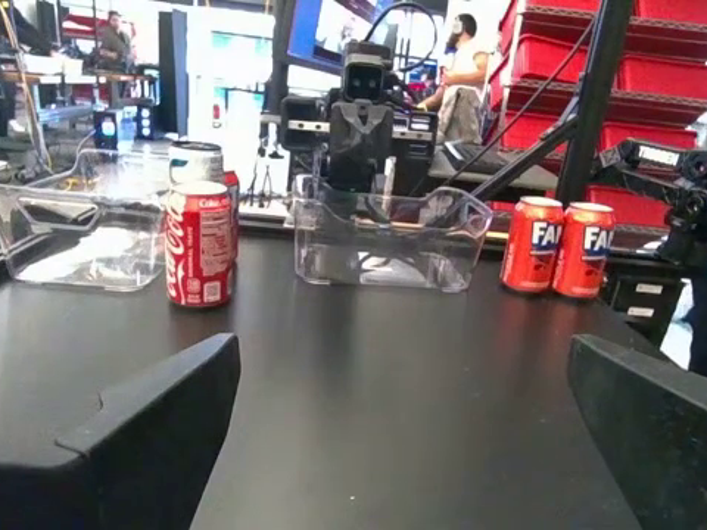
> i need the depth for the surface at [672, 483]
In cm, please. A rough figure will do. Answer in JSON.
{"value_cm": 7}
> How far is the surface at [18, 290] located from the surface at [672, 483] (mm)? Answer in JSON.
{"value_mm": 589}
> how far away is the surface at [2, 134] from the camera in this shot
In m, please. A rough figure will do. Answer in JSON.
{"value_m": 3.92}
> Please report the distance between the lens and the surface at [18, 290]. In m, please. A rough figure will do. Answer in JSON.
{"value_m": 0.51}
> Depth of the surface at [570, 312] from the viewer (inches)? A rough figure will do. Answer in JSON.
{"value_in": 23}
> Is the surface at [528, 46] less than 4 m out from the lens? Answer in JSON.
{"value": true}
